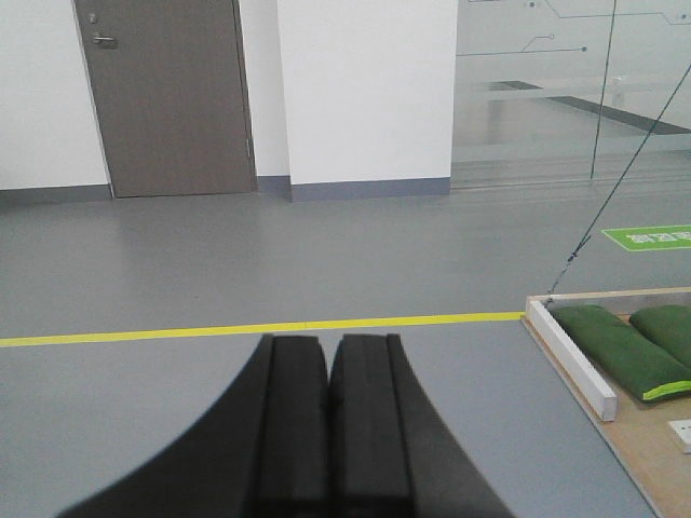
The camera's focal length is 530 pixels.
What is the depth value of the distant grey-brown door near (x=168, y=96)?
10.4 ft

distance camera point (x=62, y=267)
8.1 ft

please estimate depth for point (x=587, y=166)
10.8 ft

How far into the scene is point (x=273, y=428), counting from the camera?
0.3 ft

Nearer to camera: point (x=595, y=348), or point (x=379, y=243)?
point (x=595, y=348)

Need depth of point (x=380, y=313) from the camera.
6.3 ft

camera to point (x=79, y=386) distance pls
5.3 ft

